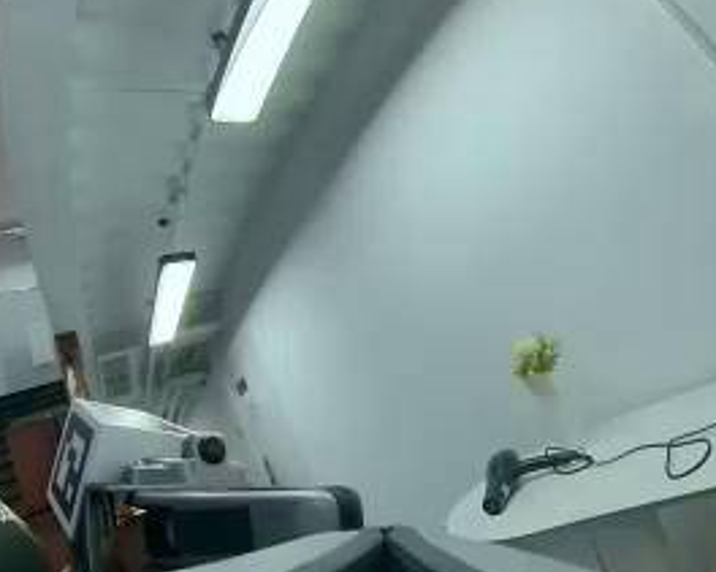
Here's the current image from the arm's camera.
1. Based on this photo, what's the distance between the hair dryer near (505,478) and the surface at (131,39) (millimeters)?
1936 millimeters.
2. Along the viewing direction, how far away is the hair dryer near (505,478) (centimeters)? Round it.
89 centimeters.
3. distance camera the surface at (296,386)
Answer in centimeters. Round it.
277 centimeters.
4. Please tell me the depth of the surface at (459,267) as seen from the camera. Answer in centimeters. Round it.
152 centimeters.
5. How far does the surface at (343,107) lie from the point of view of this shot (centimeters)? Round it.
192 centimeters.
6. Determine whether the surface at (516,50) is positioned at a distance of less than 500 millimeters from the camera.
No.
